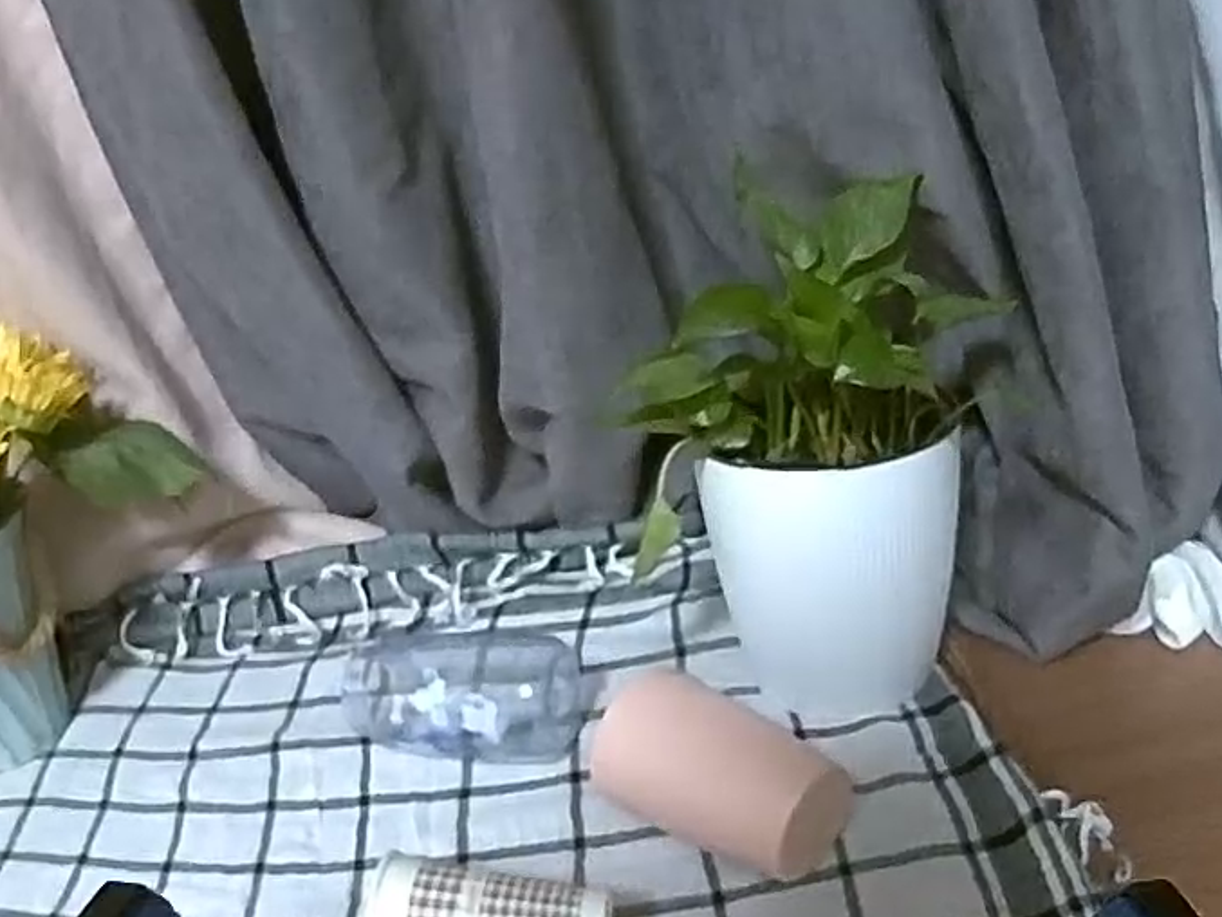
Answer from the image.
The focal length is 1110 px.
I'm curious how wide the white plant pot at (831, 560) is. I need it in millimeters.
Around 119 millimeters.
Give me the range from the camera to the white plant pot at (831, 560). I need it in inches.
Around 21.0 inches.
